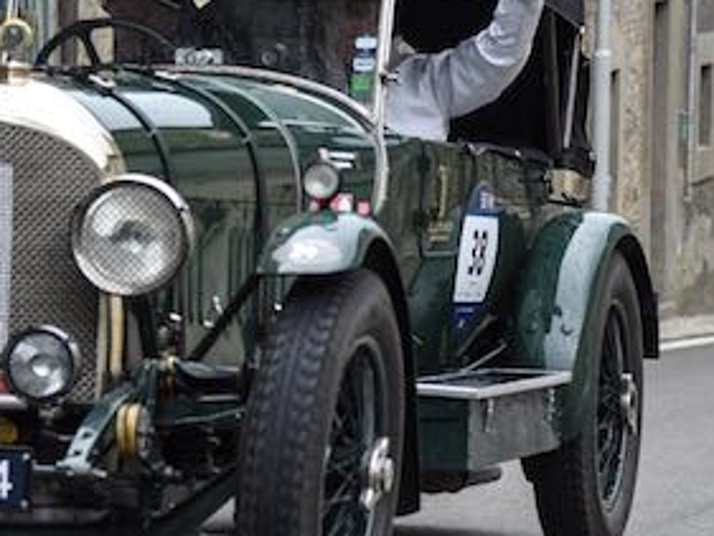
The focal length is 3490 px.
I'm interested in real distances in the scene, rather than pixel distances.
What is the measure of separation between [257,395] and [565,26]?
12.3 ft

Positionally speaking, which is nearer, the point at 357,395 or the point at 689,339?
the point at 357,395

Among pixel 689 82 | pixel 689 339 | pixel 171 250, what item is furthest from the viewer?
pixel 689 82

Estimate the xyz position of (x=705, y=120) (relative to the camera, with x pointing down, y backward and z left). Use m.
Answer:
(-1.60, -38.08, -3.79)

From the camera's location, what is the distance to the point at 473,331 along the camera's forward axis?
10484 mm

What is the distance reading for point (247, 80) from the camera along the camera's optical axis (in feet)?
32.4

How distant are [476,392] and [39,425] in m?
1.55

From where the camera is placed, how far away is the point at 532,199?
36.5ft

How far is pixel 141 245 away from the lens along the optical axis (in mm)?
8290

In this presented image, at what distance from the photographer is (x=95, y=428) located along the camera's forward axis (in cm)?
798

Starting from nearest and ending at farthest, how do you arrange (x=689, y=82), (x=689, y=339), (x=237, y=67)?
1. (x=237, y=67)
2. (x=689, y=339)
3. (x=689, y=82)

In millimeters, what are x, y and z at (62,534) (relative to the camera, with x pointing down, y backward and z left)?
(615, -8034, 679)

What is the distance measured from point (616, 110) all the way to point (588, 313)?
23796mm

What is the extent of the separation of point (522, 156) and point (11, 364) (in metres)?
3.16

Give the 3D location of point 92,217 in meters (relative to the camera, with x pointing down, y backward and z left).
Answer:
(-0.12, -8.27, 0.63)

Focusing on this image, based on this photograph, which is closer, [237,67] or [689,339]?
[237,67]

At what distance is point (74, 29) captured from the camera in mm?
9967

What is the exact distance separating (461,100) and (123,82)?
163 centimetres

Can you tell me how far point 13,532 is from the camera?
8033mm

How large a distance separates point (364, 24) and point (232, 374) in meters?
2.05

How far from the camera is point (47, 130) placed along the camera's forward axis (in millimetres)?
8411

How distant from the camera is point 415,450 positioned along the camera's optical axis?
8.86 m

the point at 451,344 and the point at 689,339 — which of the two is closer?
the point at 451,344
